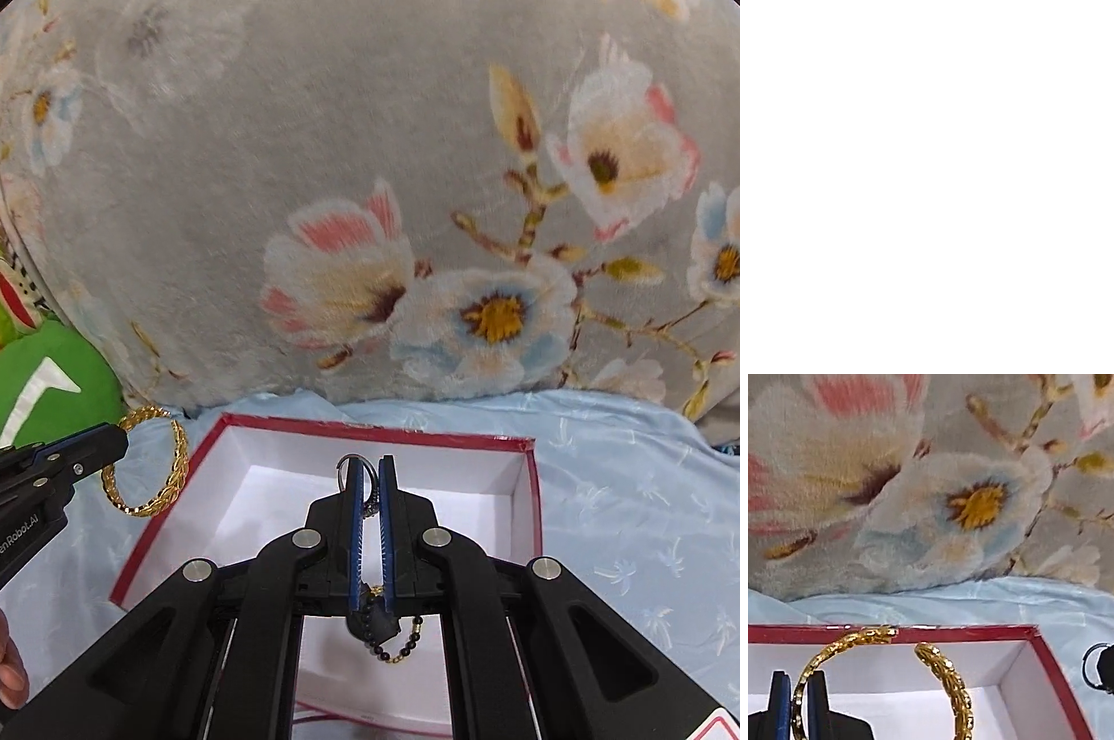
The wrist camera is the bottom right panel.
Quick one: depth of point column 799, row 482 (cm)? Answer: 34.3 cm
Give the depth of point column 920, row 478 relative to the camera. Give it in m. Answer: 0.395 m
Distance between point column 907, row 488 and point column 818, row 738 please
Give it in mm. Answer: 329 mm
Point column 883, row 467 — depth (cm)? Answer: 36.8 cm
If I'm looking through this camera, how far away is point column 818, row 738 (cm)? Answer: 8.7 cm
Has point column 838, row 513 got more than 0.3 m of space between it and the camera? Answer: yes
